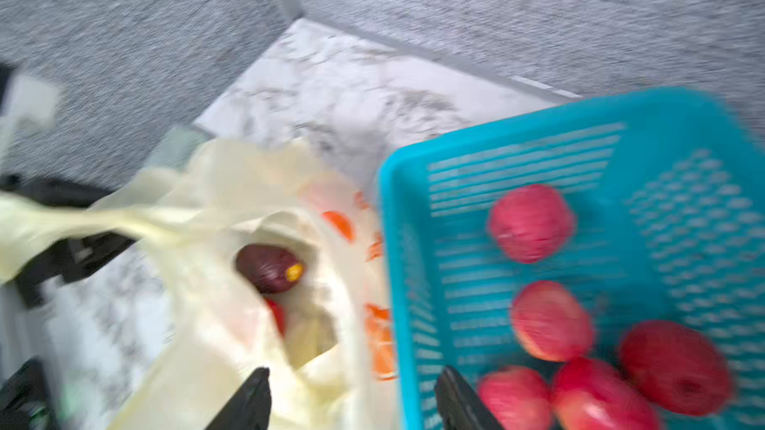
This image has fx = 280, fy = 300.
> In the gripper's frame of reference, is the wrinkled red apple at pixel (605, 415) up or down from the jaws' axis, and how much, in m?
0.104 m down
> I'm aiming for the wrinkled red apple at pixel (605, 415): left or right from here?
Right
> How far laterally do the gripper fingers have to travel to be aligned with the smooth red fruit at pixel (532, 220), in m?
0.157 m right
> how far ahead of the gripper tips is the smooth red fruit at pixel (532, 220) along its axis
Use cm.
16.8 cm
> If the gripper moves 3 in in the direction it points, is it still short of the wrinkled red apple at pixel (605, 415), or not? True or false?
False
